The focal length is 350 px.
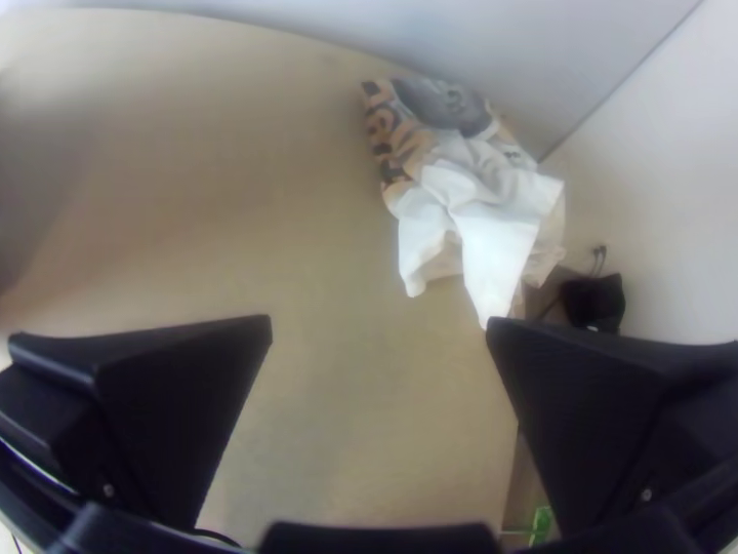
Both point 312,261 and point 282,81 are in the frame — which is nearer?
point 312,261

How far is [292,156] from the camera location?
37.1 centimetres

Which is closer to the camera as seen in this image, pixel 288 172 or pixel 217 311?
pixel 217 311

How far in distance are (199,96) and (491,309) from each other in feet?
1.372

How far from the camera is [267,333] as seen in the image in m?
0.100

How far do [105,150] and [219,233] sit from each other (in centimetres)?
19.1

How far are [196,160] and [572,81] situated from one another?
0.747 meters

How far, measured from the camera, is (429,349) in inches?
13.74

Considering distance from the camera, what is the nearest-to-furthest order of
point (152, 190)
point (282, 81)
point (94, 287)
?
point (94, 287)
point (152, 190)
point (282, 81)

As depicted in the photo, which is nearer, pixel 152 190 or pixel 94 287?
pixel 94 287

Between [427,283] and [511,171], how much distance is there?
0.157 m

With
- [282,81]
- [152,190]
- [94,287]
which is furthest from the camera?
[282,81]

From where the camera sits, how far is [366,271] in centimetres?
35.6

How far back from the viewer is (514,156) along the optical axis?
0.388m

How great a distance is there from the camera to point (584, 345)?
6.1 cm

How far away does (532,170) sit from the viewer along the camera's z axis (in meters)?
0.392

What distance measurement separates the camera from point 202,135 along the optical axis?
1.139 feet

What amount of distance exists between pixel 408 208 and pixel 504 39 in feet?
1.622

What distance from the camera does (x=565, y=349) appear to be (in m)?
0.067

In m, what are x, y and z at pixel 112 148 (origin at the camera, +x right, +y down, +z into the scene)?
(-0.303, -0.138, 0.310)

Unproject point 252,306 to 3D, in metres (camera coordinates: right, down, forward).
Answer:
(-0.107, 0.029, 0.314)

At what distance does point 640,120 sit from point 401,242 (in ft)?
2.173

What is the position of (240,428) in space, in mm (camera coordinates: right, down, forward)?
(-114, 137, 278)
